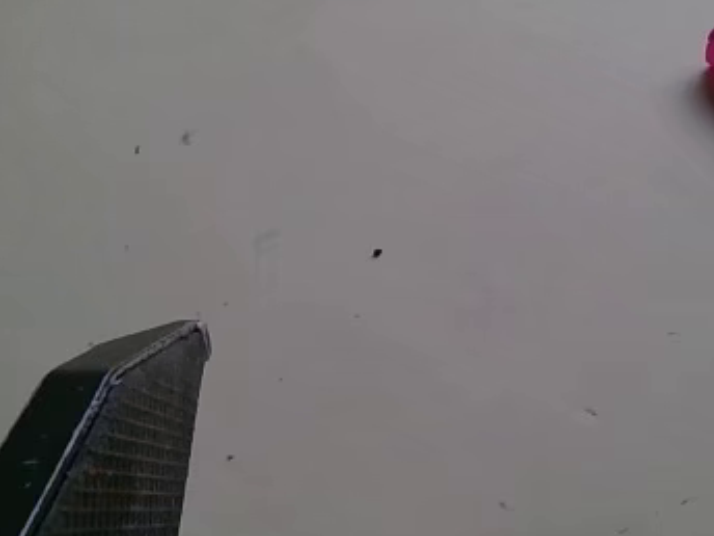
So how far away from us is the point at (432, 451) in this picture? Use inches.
5.4 in
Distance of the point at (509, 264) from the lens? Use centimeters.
15.8 cm
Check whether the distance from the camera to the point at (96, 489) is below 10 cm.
yes
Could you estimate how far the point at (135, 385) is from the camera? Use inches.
3.1 in
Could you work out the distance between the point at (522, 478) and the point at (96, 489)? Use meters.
0.079 m
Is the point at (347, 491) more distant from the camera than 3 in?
yes
